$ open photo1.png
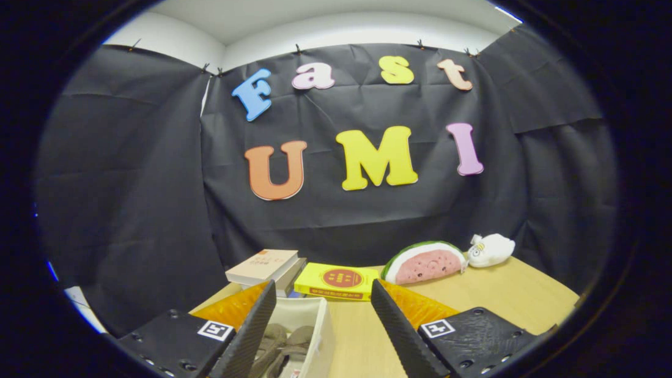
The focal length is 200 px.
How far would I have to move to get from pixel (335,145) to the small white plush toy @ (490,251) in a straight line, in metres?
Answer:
About 0.853 m.
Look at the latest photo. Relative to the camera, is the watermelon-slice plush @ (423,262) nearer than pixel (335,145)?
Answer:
Yes.
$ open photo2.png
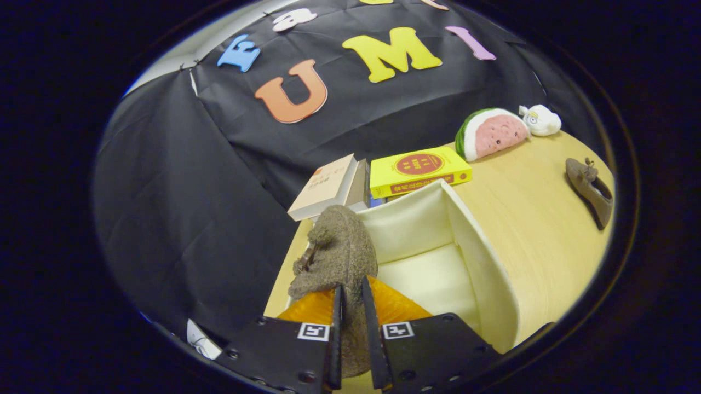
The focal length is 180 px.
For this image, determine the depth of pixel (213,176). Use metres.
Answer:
About 0.637 m.
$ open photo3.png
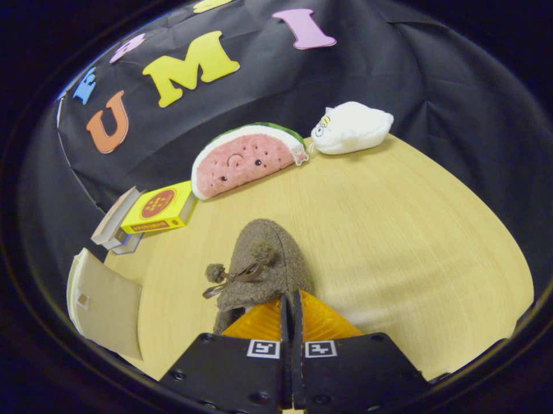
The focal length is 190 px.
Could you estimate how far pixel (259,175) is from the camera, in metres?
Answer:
About 0.430 m.
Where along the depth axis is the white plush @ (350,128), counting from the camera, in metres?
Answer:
About 0.331 m.
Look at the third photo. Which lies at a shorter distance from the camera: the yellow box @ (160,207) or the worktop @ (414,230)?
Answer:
The worktop.
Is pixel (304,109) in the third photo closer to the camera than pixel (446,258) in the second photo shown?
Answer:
No.
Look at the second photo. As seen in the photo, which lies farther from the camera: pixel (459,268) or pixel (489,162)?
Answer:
Pixel (489,162).
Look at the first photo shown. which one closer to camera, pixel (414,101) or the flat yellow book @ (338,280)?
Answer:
The flat yellow book @ (338,280).
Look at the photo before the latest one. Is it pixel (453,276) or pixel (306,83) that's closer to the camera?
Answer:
Pixel (453,276).
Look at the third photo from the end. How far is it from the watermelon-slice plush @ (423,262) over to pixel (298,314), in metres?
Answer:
About 0.428 m.
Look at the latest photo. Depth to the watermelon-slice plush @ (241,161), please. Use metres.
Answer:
About 0.400 m.
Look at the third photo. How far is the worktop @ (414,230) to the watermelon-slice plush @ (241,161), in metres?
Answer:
About 0.366 m.
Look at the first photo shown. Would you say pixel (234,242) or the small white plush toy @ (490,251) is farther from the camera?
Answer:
Pixel (234,242).
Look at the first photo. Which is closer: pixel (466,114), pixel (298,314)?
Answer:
Pixel (298,314).
